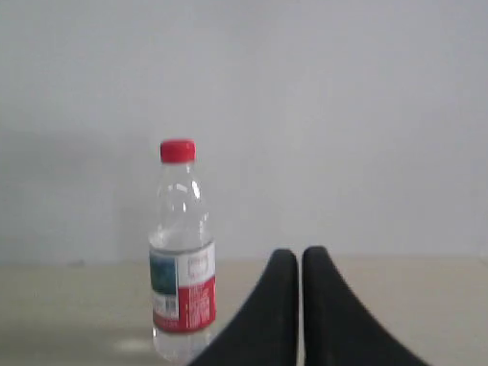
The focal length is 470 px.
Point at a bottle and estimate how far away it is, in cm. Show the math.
Location: (183, 265)
Endpoints: (179, 139), (185, 360)
Apparent size = √((185 - 179)² + (360 - 139)²) = 221 px
Physical size ≈ 22.4 cm
Distance = focal length · physical size / apparent size = 470 · 22.4 / 221 = 47.6 cm
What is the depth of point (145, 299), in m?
0.58
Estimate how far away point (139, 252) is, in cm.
65.9
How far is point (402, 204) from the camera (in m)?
0.69
